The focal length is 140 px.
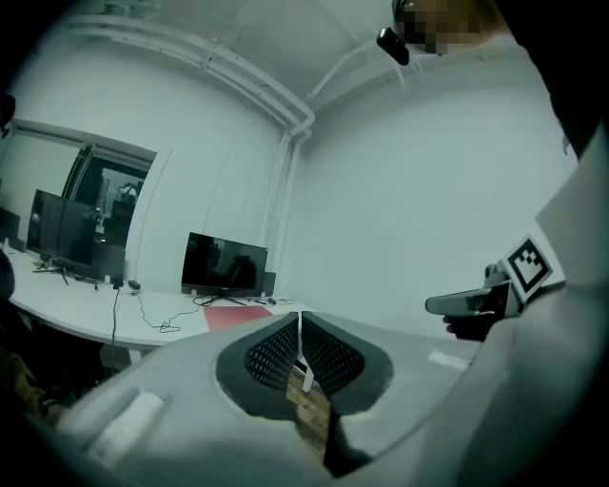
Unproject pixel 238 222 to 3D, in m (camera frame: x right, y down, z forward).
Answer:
(-0.611, -0.185, 1.293)

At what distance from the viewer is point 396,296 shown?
2.786ft

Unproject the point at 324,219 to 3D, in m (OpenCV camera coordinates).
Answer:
(0.228, -0.230, 1.458)

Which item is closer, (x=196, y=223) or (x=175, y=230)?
(x=175, y=230)

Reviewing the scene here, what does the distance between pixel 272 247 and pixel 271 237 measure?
0.113 metres

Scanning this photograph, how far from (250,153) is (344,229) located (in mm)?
1268

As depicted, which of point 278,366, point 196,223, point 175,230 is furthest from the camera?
point 196,223

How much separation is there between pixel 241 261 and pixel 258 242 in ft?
1.138

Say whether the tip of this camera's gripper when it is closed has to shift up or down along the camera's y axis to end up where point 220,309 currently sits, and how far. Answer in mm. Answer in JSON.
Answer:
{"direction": "down", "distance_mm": 400}

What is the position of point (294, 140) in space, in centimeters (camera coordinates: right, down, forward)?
(-11.7, -144.1, 179.5)

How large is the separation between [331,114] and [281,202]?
66.83 inches

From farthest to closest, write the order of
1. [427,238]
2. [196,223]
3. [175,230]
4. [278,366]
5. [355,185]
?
[355,185], [196,223], [175,230], [427,238], [278,366]

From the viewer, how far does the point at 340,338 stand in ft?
0.217

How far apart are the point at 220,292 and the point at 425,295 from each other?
1.486 metres

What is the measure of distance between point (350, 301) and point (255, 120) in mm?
2182

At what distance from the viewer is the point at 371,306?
3.117 feet

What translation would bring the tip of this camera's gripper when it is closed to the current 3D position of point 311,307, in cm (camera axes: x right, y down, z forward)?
(7.8, 58.8, 120.5)

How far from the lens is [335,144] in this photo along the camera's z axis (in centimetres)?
159.5

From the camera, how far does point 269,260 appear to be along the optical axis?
4.910ft

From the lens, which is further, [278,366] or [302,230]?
[302,230]

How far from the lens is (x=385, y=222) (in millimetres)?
1016

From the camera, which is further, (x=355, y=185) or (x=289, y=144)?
(x=289, y=144)

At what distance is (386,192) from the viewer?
105.0cm

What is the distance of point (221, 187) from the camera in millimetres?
1176

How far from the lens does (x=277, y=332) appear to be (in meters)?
0.077

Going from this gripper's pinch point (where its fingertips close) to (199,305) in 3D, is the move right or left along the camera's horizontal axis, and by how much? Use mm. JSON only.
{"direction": "left", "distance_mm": 693}

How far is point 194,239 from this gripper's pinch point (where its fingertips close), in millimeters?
1057
